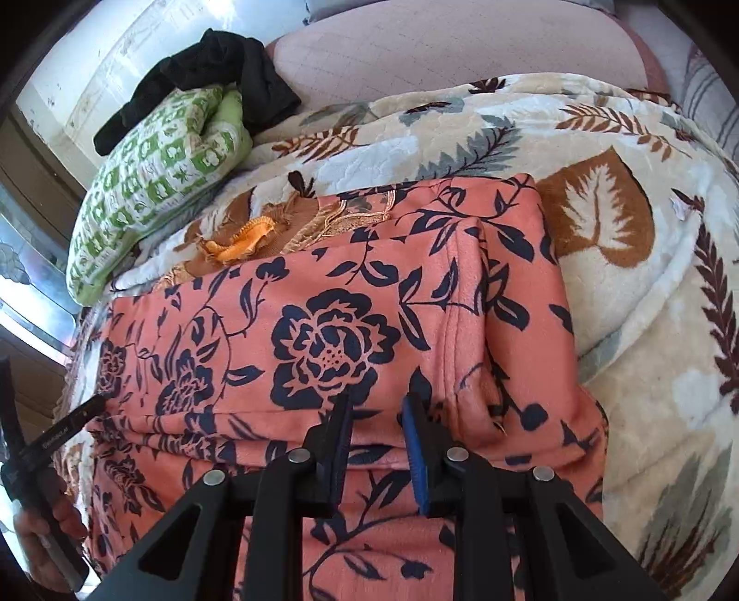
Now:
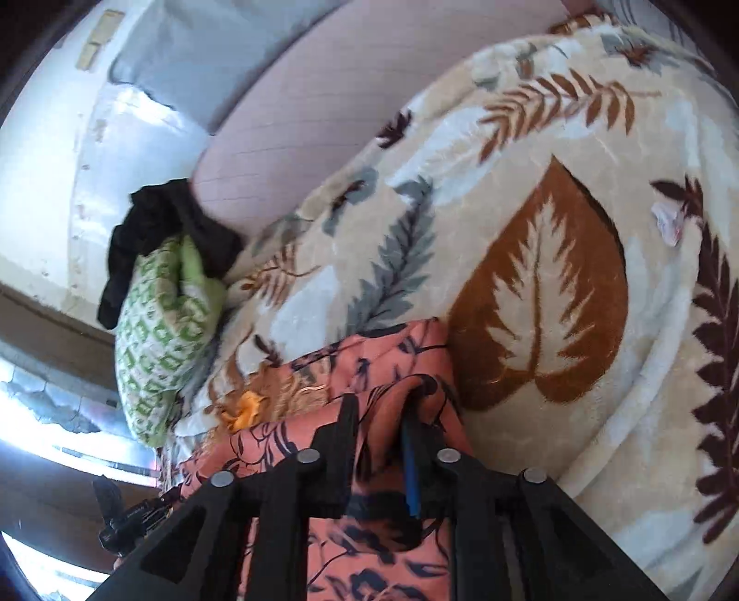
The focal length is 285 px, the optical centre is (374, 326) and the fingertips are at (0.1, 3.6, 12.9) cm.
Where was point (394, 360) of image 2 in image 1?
[495, 187]
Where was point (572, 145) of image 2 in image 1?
[626, 147]
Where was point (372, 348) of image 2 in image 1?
[464, 183]
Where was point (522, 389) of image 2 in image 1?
[589, 250]
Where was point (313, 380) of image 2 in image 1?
[367, 208]
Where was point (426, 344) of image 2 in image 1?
[528, 184]
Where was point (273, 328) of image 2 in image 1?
[318, 169]
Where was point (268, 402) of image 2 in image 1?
[287, 227]
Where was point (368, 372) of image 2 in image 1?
[463, 193]
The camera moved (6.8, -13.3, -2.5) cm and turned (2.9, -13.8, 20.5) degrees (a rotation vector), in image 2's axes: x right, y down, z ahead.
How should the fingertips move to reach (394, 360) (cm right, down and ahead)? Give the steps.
In image 1: (495, 187)
Lens distortion: too large to triangulate
Depth ~ 17.1 cm
Right of the camera = (x - centre x) * depth / focal length = (394 - 374) * 17.1 / 285 = 1.2 cm
Down from the camera = (y - centre y) * depth / focal length = (360 - 326) * 17.1 / 285 = 2.0 cm
From the fingertips = (right, down, depth) - fingertips = (1.2, 2.0, 17.1) - (0.1, 3.6, 12.9) = (1.1, -1.6, 4.2) cm
Between the fingers? no
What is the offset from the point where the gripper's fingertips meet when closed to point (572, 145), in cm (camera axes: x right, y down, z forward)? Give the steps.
In image 1: (626, 147)
Lens distortion: too large to triangulate
Depth ~ 13.8 cm
Right of the camera ~ 14.6 cm
Down from the camera ~ -13.3 cm
From the fingertips = (right, down, depth) - fingertips = (14.6, -13.3, 13.8) - (0.1, 3.6, 12.9) = (14.5, -16.9, 0.9) cm
Between the fingers? no
